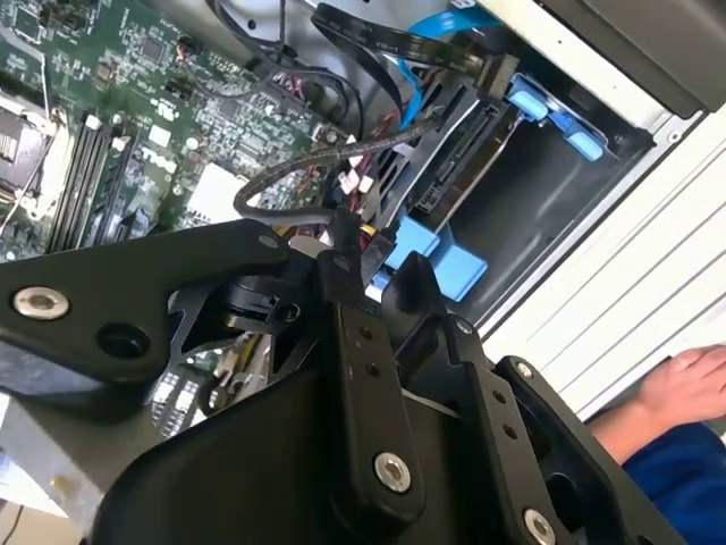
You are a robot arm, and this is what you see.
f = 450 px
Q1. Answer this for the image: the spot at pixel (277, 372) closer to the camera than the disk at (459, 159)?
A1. Yes.

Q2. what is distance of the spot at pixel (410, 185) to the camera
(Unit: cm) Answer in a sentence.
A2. The spot at pixel (410, 185) has a depth from the camera of 21.3 centimetres.

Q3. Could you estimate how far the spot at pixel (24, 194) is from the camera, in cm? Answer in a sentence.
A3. The z-distance from the camera to the spot at pixel (24, 194) is 35.2 centimetres.

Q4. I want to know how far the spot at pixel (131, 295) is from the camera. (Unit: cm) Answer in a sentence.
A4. Along the camera's viewing axis, the spot at pixel (131, 295) is 7.6 centimetres out.

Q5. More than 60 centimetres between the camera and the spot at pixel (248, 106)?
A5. No.

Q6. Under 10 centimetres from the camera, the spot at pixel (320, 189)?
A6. No.

